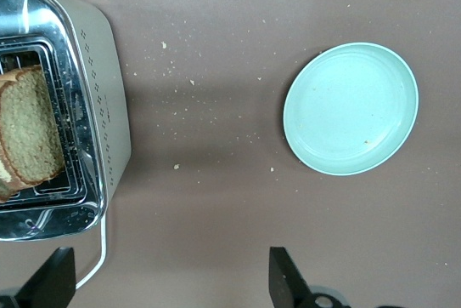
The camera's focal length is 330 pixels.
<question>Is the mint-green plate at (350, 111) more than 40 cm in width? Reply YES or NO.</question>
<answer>NO</answer>
